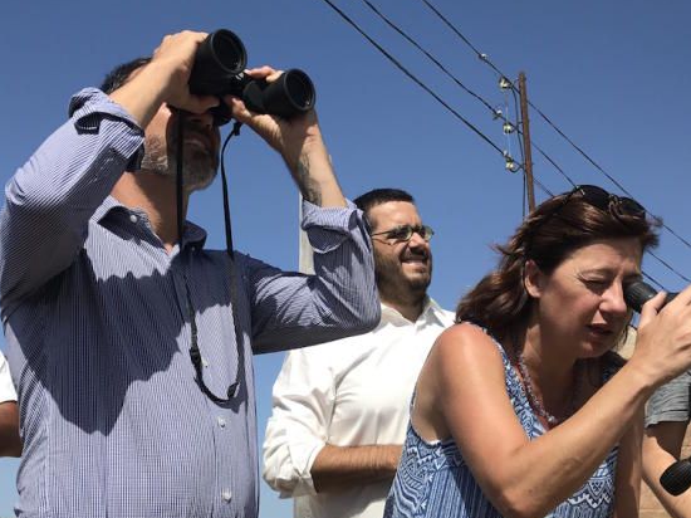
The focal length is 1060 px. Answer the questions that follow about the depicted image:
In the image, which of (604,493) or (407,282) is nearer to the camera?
(604,493)

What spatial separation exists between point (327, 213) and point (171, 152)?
0.35 metres

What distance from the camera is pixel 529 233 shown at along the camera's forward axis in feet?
6.85

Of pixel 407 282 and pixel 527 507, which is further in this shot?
pixel 407 282

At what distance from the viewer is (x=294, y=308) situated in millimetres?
2312

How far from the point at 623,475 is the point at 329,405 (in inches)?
47.6

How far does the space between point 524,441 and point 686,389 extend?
106 cm

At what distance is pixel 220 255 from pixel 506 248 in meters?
0.62

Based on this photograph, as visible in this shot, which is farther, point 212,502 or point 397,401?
point 397,401

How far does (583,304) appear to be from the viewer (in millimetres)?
1952

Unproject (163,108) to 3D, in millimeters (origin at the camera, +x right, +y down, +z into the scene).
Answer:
(-376, -311, 2220)

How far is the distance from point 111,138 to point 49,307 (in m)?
0.34

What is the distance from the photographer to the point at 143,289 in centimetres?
203

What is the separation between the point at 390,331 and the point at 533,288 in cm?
126

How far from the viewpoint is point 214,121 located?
2283mm

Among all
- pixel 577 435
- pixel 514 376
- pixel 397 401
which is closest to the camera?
pixel 577 435

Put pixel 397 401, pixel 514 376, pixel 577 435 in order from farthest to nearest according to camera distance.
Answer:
1. pixel 397 401
2. pixel 514 376
3. pixel 577 435

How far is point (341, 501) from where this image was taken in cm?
296

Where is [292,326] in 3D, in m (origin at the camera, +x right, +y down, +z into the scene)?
(-0.12, 0.15, 2.32)

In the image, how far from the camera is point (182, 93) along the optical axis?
2083 mm

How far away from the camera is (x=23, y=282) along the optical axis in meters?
1.90

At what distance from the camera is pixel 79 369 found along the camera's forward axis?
188cm

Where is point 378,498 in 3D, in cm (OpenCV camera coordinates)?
(9, 67, 292)
